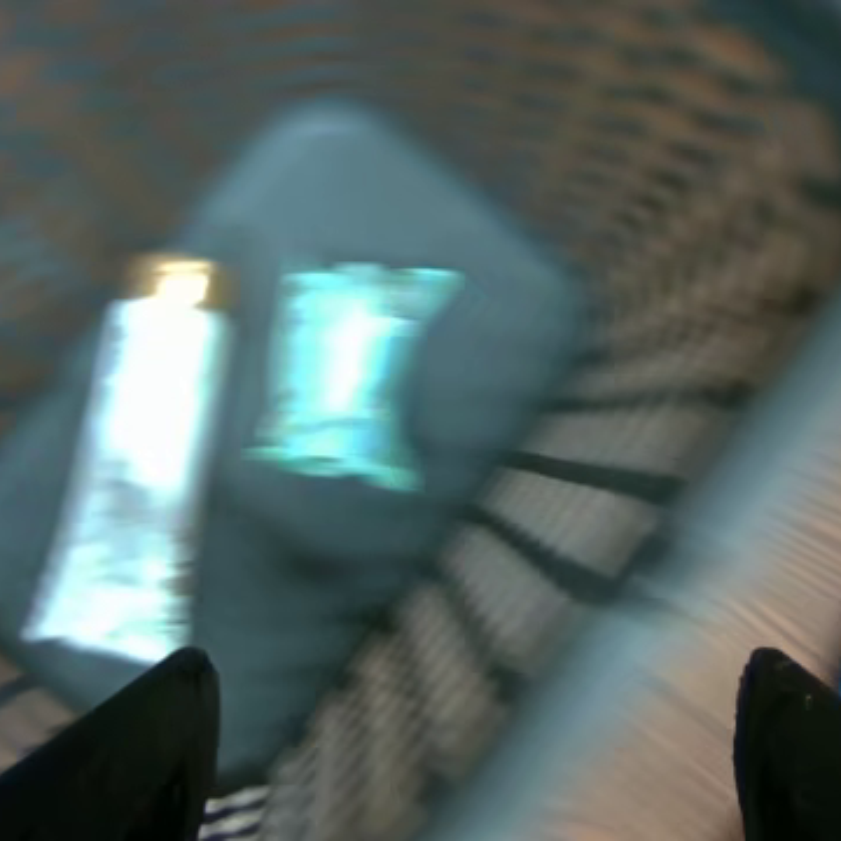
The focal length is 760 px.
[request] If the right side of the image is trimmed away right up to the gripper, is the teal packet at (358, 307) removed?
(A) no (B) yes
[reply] A
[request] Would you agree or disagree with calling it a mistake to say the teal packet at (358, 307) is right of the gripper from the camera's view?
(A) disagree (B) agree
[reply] B
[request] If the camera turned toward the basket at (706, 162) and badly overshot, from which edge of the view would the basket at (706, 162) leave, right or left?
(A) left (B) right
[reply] A
